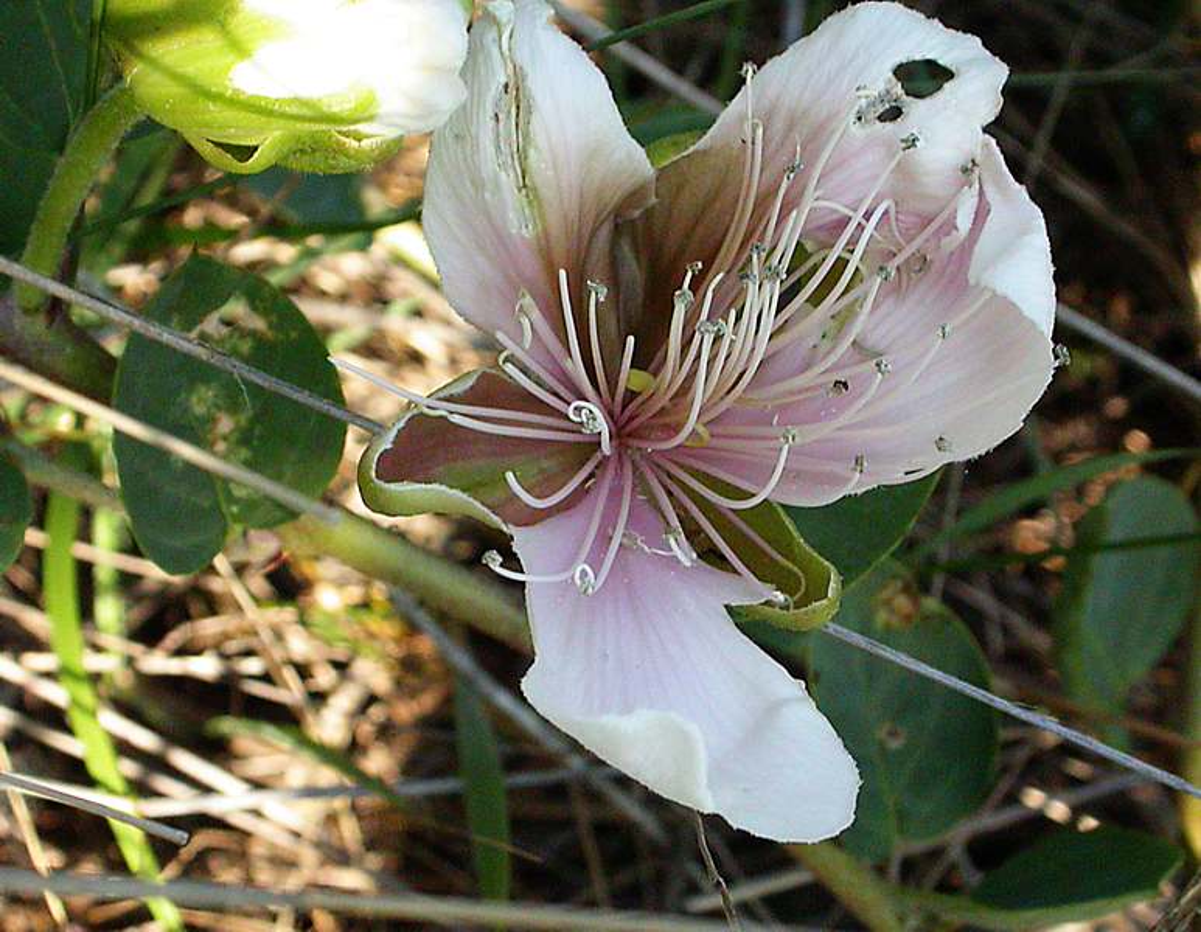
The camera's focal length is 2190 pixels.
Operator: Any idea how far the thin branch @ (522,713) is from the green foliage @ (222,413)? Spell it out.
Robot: three inches
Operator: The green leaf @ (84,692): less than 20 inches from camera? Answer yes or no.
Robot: yes
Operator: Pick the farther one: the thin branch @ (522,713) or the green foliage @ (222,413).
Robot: the thin branch
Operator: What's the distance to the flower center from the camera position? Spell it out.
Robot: eight inches
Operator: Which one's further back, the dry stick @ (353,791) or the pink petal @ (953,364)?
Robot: the dry stick
